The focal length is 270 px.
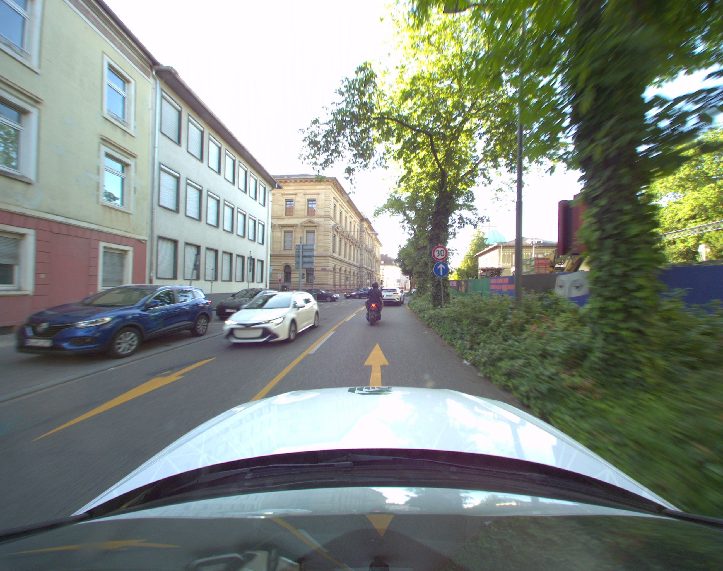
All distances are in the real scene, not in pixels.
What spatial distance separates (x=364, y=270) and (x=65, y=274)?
51.7 m

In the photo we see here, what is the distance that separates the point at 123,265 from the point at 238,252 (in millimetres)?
9229

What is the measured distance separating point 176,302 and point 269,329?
2.98m

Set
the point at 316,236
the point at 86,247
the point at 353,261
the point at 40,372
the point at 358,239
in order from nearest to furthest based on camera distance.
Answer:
the point at 40,372
the point at 86,247
the point at 316,236
the point at 353,261
the point at 358,239

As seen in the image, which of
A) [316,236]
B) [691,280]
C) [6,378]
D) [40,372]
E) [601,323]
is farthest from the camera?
[316,236]

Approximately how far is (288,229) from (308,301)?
102 ft

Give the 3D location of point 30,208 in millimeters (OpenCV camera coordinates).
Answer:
(-9876, -2188, 7950)

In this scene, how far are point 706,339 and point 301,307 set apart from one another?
839cm

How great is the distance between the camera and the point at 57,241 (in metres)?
8.67

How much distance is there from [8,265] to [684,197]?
2081 inches

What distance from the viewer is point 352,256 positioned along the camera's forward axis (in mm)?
52360

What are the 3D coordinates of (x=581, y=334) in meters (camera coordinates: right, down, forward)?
(2.71, 0.64, 3.41)

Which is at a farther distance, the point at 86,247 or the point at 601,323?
the point at 86,247

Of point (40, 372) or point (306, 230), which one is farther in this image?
point (306, 230)

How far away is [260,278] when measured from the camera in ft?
81.5

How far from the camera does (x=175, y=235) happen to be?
13.9m

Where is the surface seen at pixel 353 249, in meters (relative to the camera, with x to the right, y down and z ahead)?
(-2.59, -6.69, 53.25)

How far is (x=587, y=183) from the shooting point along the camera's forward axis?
3.11 m

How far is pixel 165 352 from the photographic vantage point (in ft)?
22.3

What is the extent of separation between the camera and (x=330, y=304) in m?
24.6

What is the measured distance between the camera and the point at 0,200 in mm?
7283

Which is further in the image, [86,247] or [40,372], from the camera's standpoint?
[86,247]

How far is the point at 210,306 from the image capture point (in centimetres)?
915
